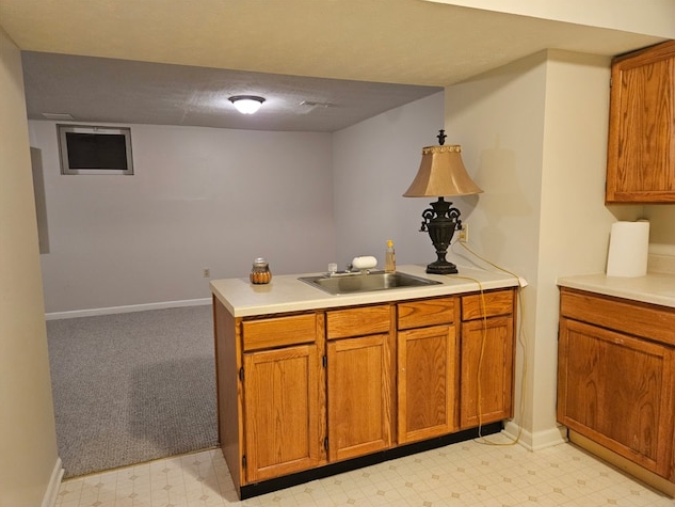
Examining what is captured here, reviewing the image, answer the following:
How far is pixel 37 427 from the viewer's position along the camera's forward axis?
1891 millimetres

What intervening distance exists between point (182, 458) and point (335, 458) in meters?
0.81

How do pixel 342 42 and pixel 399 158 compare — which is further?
pixel 399 158

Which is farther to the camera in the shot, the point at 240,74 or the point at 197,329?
the point at 197,329

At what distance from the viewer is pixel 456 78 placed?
2.63m

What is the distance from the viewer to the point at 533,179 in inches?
90.1

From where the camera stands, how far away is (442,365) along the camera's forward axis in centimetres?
228

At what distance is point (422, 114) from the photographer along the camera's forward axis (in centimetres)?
425

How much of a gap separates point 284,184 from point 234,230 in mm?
892

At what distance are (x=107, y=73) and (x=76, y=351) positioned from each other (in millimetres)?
2379

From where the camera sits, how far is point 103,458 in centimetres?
233

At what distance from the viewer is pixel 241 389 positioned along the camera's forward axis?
189 cm

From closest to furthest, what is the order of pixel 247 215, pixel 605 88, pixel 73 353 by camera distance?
pixel 605 88, pixel 73 353, pixel 247 215

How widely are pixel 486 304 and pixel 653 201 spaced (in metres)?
0.90

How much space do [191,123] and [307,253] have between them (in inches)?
86.8

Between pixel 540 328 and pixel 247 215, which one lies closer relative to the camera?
pixel 540 328

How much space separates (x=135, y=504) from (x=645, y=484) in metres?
2.24

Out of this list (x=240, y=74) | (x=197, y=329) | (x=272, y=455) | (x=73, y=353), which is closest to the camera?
(x=272, y=455)

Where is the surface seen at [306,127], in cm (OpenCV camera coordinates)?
(-38, -156, 572)

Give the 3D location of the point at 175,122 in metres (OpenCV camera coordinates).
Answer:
(-1.82, -1.47, 5.20)

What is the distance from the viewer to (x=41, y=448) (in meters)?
1.92

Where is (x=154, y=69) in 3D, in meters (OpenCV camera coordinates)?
(-1.24, -1.24, 3.13)

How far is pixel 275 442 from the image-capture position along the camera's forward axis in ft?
6.47
